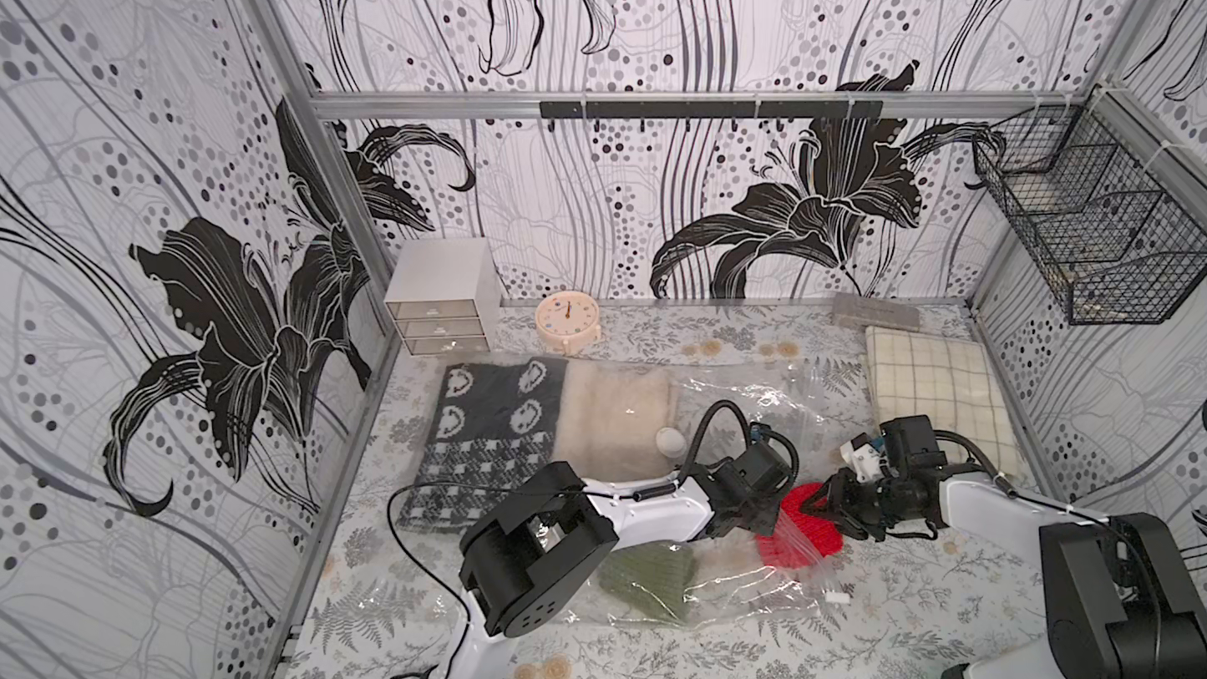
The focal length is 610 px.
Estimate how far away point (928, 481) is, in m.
0.69
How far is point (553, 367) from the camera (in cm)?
105.7
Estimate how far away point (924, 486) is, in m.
0.70
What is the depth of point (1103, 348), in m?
0.94
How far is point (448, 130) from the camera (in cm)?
98.4
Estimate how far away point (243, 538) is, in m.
0.83
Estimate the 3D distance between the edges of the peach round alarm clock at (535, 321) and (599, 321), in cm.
12.2
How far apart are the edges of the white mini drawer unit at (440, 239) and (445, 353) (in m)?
0.21
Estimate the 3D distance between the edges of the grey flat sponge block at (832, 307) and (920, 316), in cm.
17.0
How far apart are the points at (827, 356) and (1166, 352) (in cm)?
49.0
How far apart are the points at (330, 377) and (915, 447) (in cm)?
91.1
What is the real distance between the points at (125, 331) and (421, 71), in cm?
52.6
